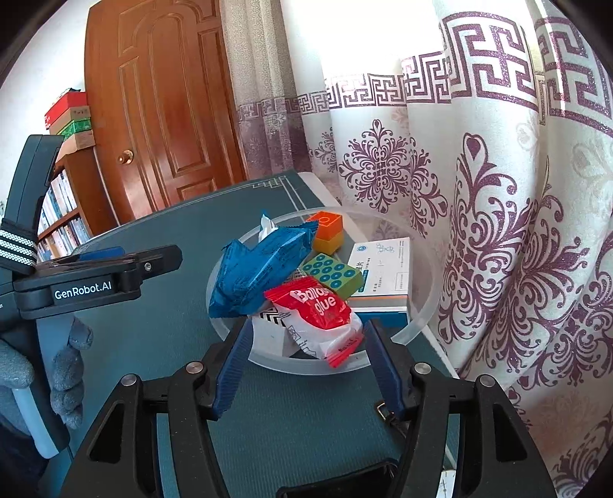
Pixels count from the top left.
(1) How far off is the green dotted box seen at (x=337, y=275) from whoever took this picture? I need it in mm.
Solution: 198 mm from the camera.
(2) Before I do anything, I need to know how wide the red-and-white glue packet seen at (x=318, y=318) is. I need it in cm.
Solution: That'd be about 4.3 cm.
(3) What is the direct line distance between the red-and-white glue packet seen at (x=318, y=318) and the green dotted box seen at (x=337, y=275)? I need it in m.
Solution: Looks like 0.062 m.
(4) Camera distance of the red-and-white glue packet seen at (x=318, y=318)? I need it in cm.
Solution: It's about 14.5 cm away.
